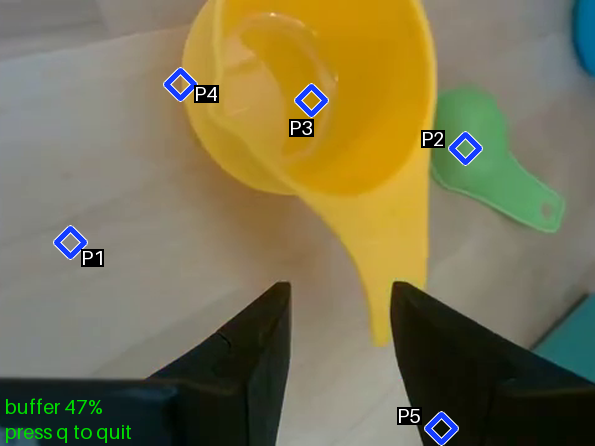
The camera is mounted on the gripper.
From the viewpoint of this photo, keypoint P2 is 205 mm away.
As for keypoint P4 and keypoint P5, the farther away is keypoint P4.
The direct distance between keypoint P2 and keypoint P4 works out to 144 mm.
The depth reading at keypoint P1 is 120 mm.
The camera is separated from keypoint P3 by 161 mm.
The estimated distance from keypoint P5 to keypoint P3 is 125 mm.
